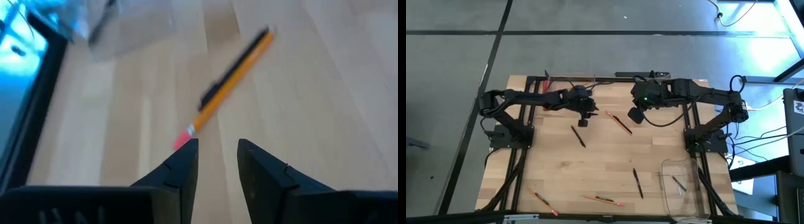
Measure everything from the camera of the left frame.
### How far apart sideways are the gripper tips and the pencil at 227,91, and in what direction? Give it in cm. Format: JSON Positive means left.
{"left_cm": -2.1}

### From where this photo was taken, how far away is the pencil at 227,91? Give it in cm. Format: JSON
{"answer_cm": 23.7}

